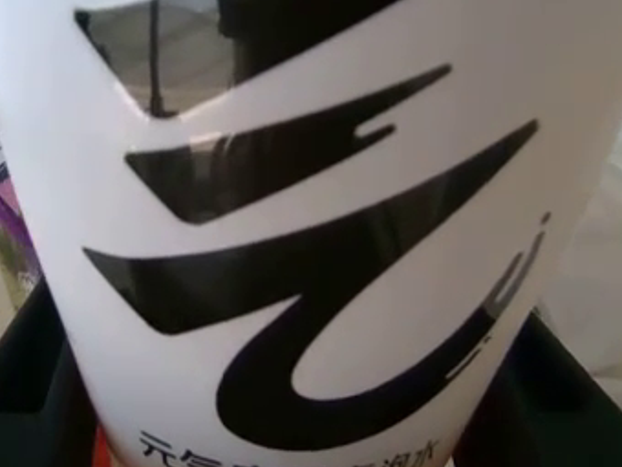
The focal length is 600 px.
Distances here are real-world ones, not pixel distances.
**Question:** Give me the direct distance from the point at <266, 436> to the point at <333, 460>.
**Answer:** 1.0 cm

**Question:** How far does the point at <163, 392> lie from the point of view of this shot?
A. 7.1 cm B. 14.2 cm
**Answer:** A

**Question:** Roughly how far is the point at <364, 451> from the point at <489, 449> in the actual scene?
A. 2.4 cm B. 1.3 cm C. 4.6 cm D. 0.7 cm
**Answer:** A

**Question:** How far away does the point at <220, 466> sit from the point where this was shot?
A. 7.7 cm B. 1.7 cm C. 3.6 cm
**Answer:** A

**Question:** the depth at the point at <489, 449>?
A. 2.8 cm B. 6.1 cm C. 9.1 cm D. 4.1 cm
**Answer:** C

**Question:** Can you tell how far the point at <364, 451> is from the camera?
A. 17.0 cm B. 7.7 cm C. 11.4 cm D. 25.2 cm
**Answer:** B

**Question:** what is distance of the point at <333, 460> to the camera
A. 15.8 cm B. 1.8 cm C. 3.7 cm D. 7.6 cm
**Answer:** D

